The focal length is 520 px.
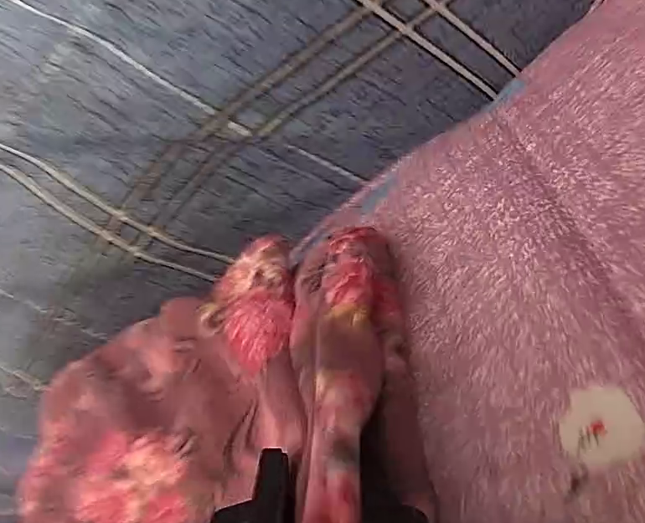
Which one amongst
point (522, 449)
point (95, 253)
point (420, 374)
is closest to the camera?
point (522, 449)

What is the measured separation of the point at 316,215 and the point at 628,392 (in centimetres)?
14.9

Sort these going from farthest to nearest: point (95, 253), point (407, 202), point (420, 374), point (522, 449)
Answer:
point (95, 253)
point (407, 202)
point (420, 374)
point (522, 449)

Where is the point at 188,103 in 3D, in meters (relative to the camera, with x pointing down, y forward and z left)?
(-0.061, 0.185, 0.050)

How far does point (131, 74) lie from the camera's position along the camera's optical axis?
17.7 cm

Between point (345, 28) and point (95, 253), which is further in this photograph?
point (95, 253)

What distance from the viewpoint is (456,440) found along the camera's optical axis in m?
0.12

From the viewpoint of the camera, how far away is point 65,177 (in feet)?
0.67

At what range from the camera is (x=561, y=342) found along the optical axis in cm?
10.7

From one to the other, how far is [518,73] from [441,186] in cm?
5.7

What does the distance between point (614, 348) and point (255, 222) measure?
15.5 centimetres

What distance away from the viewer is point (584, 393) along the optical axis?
0.10m

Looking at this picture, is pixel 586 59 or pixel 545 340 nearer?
pixel 545 340

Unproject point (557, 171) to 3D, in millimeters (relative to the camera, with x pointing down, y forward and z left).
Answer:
(-26, 130, -64)

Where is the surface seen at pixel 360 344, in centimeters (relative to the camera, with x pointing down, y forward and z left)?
(2.1, 12.7, -1.0)

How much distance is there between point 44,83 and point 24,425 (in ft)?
0.83

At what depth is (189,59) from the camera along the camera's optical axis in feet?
0.57

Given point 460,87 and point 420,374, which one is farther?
point 460,87

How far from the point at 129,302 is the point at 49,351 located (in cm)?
7.3

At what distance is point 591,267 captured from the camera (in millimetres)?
110

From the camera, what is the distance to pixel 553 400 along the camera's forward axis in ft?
0.34

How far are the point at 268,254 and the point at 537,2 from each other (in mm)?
135

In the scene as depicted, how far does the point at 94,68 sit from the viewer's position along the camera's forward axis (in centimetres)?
17.5
